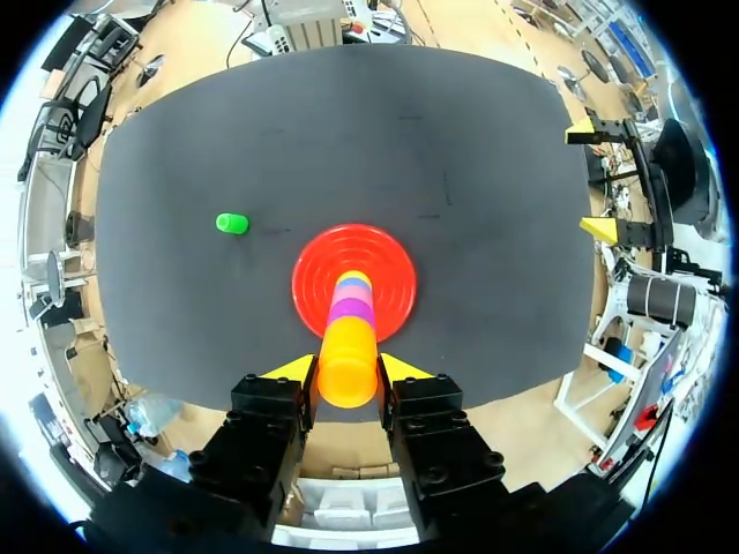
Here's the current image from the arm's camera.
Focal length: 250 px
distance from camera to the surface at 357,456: 112 cm.
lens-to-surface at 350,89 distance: 32 cm.
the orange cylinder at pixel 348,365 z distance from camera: 10 cm.
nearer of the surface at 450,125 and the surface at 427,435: The surface at 427,435.
